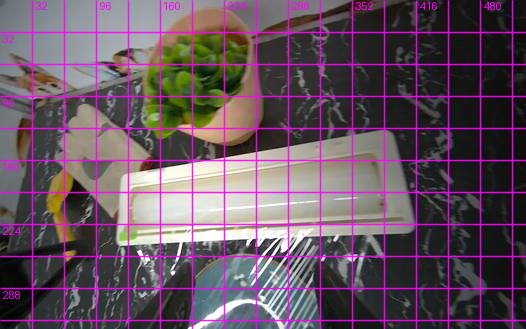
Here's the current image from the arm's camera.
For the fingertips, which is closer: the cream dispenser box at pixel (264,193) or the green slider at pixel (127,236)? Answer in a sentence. That's the cream dispenser box.
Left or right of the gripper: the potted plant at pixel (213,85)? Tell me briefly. Easy: left.
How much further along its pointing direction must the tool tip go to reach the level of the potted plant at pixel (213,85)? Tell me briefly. 13.1 cm.
